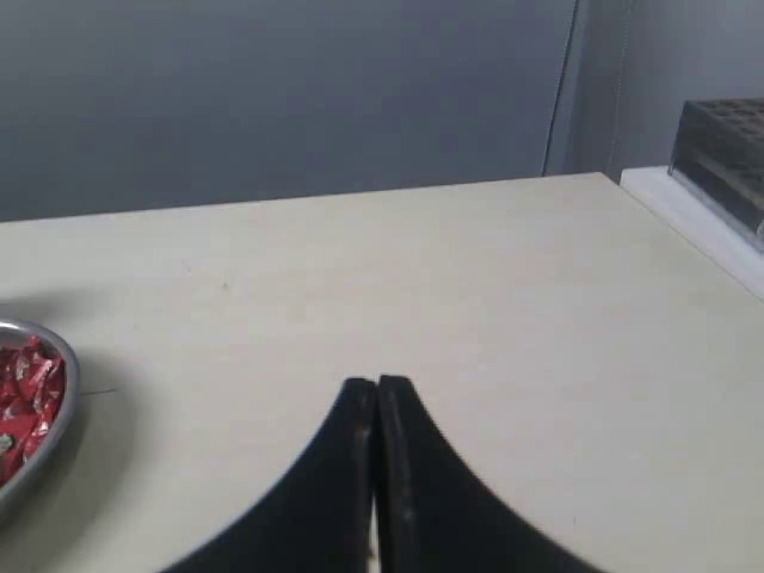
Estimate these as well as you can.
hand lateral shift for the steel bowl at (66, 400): Left: 7.4 in
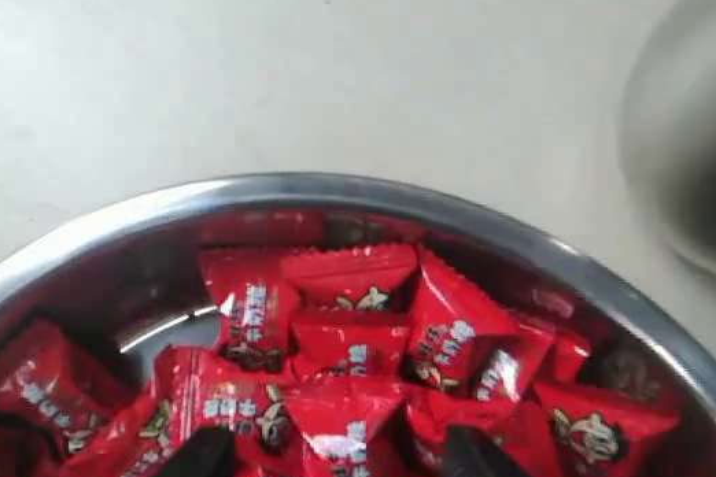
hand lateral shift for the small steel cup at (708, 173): Right: 2.8 in
